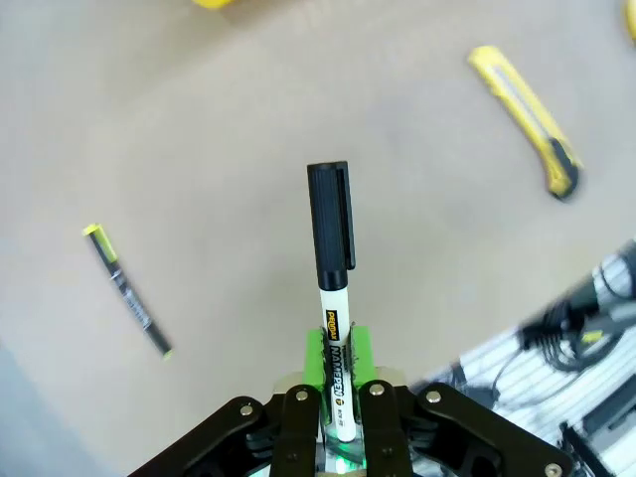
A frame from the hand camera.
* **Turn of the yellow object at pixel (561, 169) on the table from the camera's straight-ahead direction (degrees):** 44 degrees
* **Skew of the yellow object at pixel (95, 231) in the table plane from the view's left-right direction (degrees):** 47 degrees
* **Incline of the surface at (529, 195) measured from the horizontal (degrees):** 0 degrees
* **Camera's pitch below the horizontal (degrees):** 75 degrees
